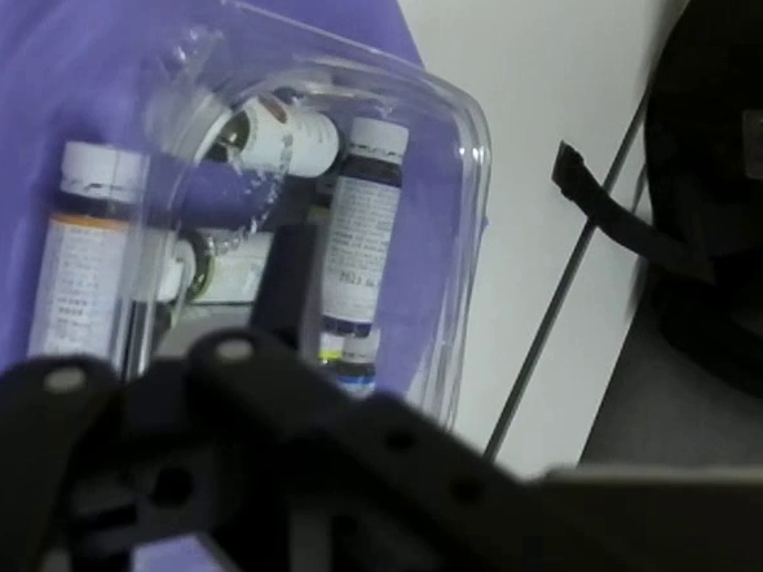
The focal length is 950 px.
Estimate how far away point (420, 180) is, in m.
0.454
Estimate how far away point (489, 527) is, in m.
0.080
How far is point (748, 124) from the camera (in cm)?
68.7
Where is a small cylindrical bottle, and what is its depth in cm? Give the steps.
Position in the image: (102, 170)
Edges: (44, 246), (123, 260)
Size in pixels = √((123 - 44)² + (260 - 246)²) = 80 px
Actual size ≈ 2.1 cm
Depth = focal length · actual size / size in pixels = 950 · 2.1 / 80 = 24.9 cm
